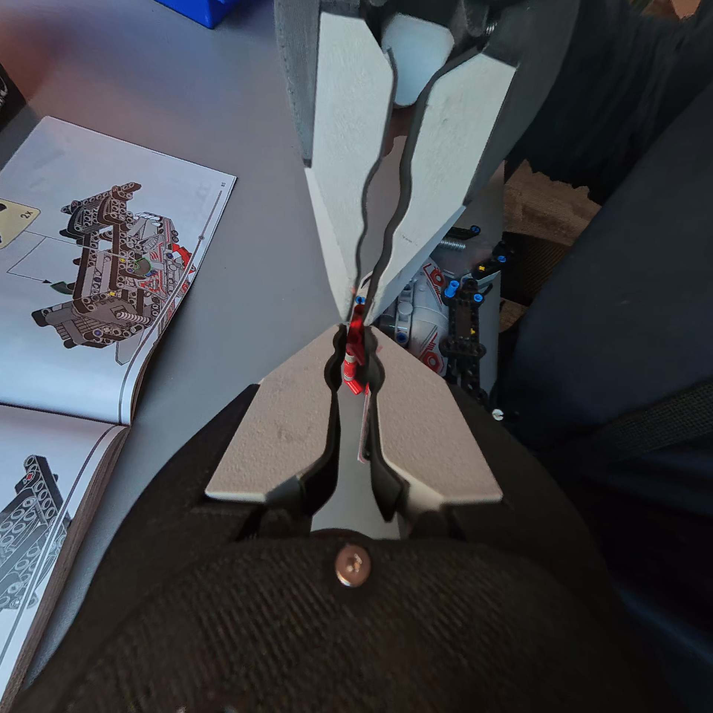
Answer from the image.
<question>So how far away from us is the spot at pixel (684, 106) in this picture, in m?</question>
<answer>0.192 m</answer>
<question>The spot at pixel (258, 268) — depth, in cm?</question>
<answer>21.1 cm</answer>
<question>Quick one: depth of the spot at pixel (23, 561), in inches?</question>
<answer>4.9 in</answer>
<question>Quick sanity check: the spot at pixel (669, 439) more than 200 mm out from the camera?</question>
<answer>No</answer>
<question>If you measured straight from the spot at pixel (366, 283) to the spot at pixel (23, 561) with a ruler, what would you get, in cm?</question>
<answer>19.4 cm</answer>
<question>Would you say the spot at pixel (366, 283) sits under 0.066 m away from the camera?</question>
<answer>No</answer>
